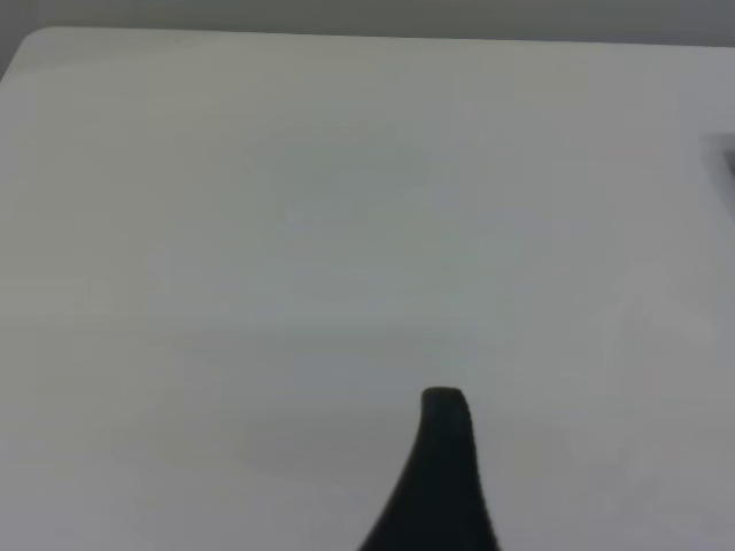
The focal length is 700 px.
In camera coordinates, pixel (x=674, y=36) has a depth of 78 centimetres.
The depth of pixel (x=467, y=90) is 68 centimetres.
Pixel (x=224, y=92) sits 66 centimetres from the camera.
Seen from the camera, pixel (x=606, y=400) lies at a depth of 48 centimetres.
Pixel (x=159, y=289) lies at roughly 52 centimetres from the camera.
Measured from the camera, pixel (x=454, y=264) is 55 centimetres away.
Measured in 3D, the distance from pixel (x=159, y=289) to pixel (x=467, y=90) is 35 centimetres.
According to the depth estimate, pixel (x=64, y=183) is 59 centimetres from the camera.
